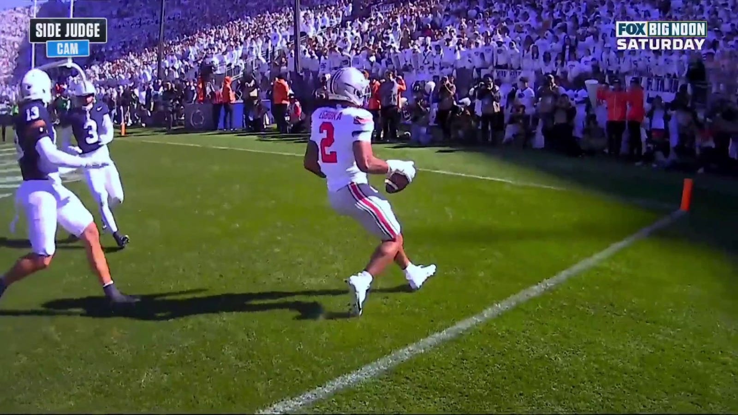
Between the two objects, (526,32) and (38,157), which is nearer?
(38,157)

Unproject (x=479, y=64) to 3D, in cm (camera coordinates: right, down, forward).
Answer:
(247, -321, 1861)

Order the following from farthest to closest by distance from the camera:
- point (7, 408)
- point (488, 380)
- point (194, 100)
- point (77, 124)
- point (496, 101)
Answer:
point (194, 100), point (496, 101), point (77, 124), point (488, 380), point (7, 408)

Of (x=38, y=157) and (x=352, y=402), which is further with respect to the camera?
(x=38, y=157)

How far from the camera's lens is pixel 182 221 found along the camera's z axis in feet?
30.5

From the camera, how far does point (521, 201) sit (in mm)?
10250

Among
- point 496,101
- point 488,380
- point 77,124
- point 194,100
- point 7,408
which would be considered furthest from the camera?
point 194,100

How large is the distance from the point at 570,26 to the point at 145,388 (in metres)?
16.1

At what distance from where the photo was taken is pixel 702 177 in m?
12.4

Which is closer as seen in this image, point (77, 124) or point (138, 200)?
point (77, 124)

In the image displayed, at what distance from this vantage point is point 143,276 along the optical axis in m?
6.95

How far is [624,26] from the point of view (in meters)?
16.8

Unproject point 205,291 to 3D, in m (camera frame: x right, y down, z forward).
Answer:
(-1.28, 0.66, 6.45)

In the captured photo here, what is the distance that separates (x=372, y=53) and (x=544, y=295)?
1619cm

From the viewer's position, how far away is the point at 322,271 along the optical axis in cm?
704

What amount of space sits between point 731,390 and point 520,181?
7.25m

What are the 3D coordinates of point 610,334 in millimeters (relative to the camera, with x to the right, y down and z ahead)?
(1594, 840, 5453)

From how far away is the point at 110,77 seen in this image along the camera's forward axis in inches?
897

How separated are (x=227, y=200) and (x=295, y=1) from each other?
13725 mm

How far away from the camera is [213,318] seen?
18.9 ft

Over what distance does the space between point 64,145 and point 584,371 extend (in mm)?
5699

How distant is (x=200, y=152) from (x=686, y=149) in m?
9.09

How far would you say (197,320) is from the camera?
5711mm
